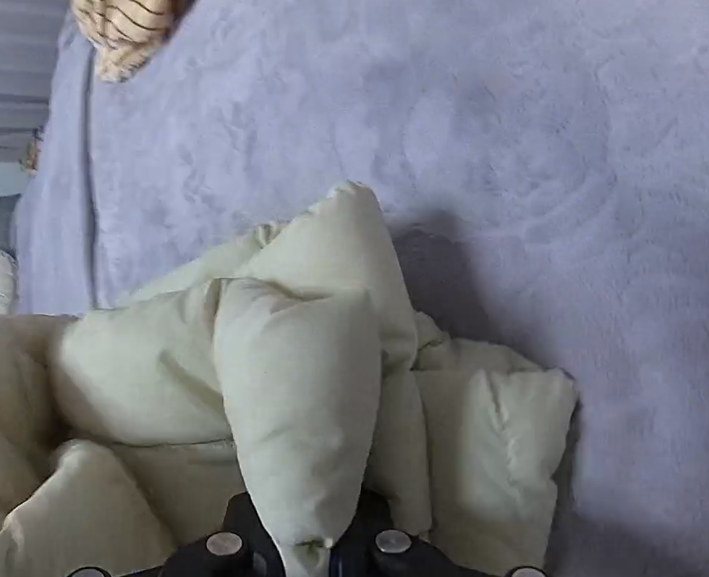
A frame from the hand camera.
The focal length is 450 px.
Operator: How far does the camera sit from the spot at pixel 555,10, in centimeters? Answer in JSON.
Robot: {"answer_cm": 10.3}
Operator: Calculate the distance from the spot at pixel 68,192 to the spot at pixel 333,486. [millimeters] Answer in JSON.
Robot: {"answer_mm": 677}
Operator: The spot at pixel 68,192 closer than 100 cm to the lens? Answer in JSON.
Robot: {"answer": true}
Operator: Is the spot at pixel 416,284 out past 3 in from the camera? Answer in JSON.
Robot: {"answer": true}
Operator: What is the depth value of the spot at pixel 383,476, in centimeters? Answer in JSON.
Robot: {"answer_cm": 9.6}
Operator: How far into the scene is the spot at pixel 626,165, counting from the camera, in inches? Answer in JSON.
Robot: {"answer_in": 3.7}
